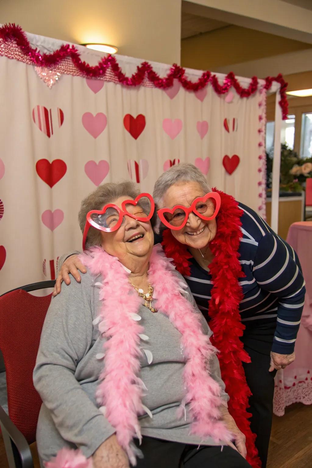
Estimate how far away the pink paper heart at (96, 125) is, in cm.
255.1
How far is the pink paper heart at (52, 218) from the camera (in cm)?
244.1
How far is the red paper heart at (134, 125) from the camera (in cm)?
274.6
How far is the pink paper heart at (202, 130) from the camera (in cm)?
311.1
